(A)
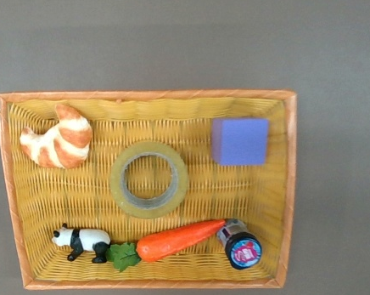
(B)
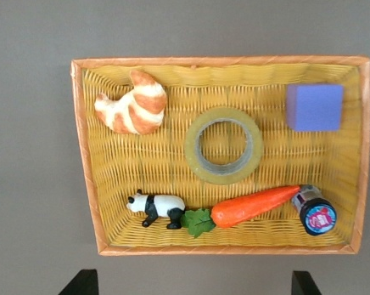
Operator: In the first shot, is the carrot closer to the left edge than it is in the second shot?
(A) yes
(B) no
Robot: (A) yes
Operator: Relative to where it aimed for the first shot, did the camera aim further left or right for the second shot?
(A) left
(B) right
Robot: (A) left
